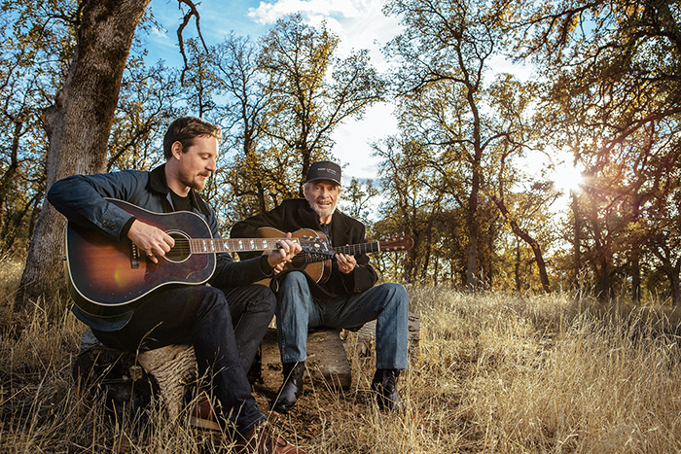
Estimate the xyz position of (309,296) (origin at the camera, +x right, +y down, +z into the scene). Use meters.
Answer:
(-0.23, 0.53, 3.32)

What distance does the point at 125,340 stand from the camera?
2531 mm

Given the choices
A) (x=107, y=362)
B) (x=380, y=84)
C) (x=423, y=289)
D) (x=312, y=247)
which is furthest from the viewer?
(x=380, y=84)

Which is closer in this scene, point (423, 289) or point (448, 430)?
point (448, 430)

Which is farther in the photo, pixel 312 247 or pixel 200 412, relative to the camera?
pixel 312 247

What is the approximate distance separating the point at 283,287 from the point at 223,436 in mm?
1164

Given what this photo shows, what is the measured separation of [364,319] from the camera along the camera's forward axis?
3.46 meters

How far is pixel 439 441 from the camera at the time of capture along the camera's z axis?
2471mm

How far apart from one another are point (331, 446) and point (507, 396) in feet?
4.26

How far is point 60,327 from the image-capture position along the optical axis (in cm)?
419

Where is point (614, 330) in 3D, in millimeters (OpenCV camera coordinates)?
(3592, 1353, 5711)

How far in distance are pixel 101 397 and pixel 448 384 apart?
8.35 ft

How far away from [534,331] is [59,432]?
209 inches

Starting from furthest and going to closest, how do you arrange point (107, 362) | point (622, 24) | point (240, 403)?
point (622, 24) > point (107, 362) > point (240, 403)

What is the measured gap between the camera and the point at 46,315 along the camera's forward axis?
13.2ft

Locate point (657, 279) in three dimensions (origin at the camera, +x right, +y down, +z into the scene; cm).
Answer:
(1619, 269, 2227)

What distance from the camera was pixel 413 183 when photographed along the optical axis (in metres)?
19.0

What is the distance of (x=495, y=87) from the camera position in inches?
696

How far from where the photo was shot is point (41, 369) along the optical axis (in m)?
3.40

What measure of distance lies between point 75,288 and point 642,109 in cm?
925

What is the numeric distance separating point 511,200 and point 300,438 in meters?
15.4

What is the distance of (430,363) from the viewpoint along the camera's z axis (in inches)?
158

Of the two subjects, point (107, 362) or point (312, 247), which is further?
point (312, 247)
